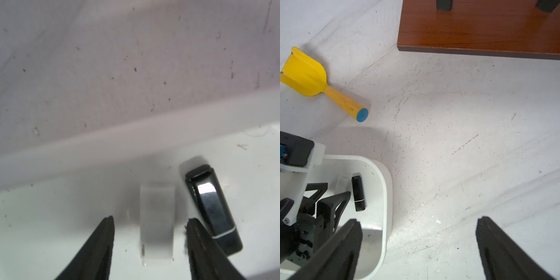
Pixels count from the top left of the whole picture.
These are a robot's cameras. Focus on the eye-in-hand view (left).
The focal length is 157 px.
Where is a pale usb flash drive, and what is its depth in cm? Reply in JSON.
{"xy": [157, 216], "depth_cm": 9.6}
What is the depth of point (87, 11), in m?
0.08
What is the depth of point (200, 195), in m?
0.09
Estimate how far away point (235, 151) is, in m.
0.10
